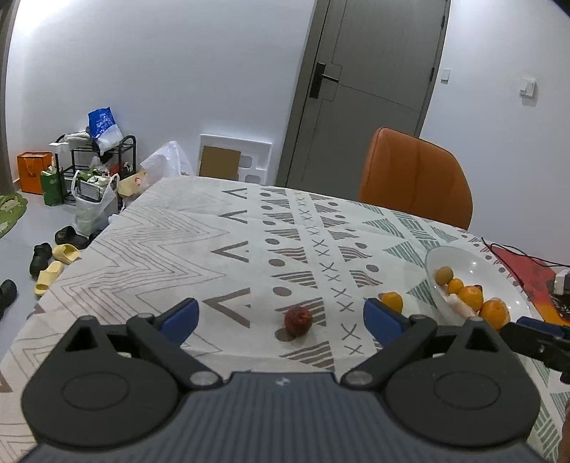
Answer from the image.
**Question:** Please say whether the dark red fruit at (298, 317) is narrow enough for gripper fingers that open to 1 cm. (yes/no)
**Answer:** No.

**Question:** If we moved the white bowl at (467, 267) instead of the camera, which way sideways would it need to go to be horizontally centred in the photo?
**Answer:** Left.

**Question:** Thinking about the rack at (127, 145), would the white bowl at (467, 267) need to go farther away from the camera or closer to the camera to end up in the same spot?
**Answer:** Farther.

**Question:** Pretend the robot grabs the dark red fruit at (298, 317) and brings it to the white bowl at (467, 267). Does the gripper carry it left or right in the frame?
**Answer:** Right.

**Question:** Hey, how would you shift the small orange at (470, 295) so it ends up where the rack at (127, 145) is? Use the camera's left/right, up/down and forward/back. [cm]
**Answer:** Left 126.3 cm, up 68.6 cm, forward 120.5 cm.

